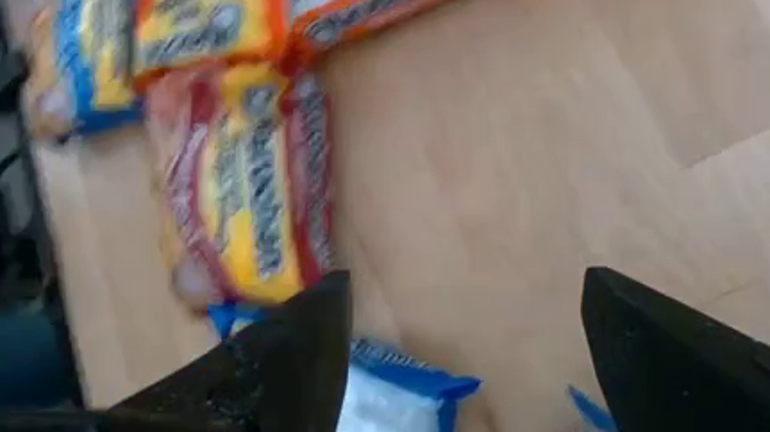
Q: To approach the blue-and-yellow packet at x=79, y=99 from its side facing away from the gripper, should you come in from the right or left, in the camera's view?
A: left
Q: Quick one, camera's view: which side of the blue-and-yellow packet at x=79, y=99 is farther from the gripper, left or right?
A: left
